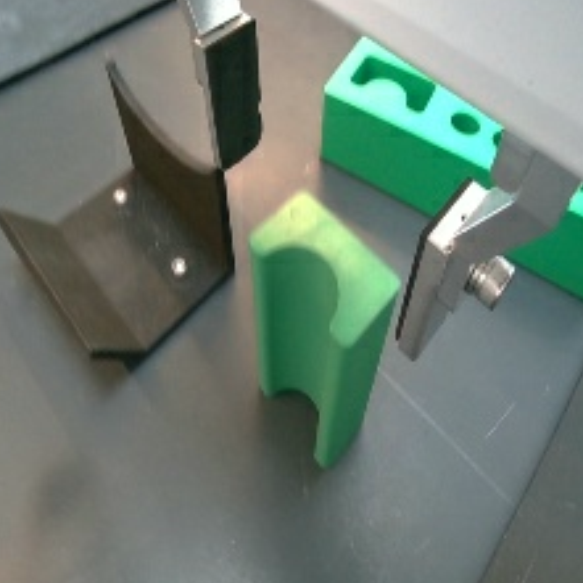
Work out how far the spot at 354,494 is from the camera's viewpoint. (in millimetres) 227
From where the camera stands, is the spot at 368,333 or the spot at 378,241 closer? spot at 368,333
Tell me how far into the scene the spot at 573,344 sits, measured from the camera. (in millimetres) 273
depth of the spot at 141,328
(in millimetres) 269
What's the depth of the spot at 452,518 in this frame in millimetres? 221
